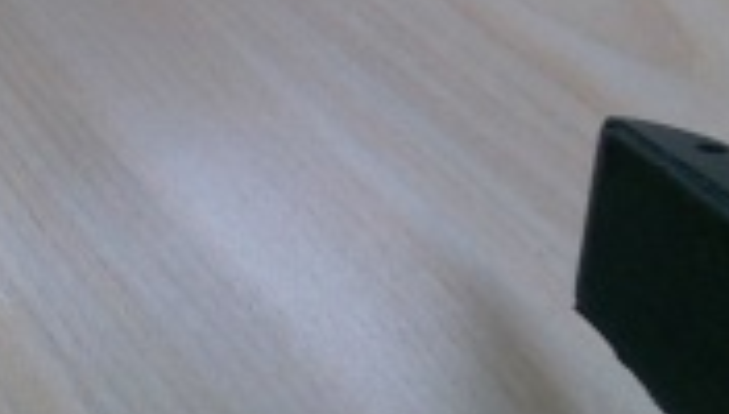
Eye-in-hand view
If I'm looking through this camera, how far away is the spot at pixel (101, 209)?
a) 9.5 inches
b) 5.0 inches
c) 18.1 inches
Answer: b) 5.0 inches
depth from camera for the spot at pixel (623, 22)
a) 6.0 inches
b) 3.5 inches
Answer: a) 6.0 inches
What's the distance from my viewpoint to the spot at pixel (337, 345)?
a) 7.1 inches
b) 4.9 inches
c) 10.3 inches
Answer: b) 4.9 inches
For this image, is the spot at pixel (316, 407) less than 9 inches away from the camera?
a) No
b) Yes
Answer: b) Yes
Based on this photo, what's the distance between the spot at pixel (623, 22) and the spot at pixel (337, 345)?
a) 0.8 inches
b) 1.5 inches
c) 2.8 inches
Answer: c) 2.8 inches
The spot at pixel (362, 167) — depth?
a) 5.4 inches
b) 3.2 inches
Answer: a) 5.4 inches
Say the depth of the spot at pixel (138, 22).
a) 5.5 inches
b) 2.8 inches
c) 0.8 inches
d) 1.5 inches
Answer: a) 5.5 inches
